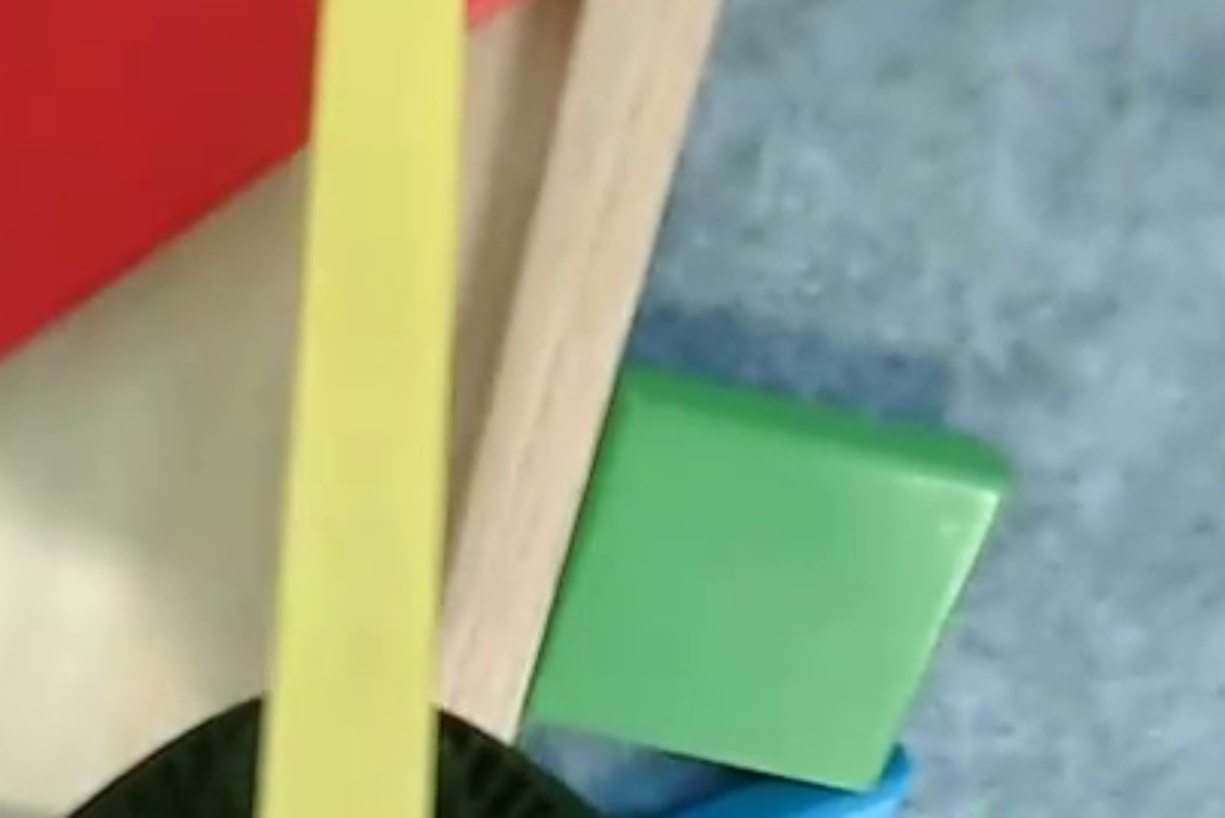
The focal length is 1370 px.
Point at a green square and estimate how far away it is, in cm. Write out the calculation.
Position in the image: (770, 551)
Edge pixels: (580, 535), (940, 625)
Size in pixels = √((940 - 580)² + (625 - 535)²) = 371 px
Real size ≈ 3.4 cm
Depth = focal length × real size / size in pixels = 1370 × 3.4 / 371 = 12.6 cm
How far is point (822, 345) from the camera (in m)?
0.124
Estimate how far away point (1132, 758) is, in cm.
14.3
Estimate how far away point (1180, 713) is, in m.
0.140
